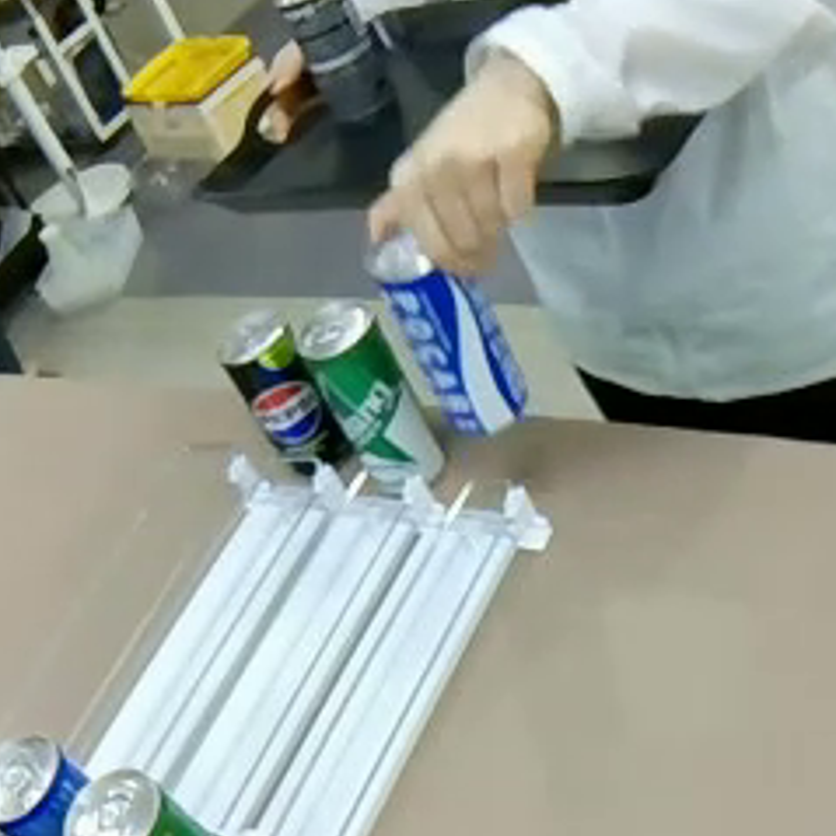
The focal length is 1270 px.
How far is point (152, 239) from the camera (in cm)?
305.9
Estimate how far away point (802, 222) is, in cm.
85.0
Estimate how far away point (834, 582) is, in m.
0.69
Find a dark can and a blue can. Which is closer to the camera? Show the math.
Dark can: at (267, 369), depth ≈ 78.4 cm
Blue can: at (33, 781), depth ≈ 57.1 cm
Comparison: 57.1 < 78.4
Closer to the camera: blue can
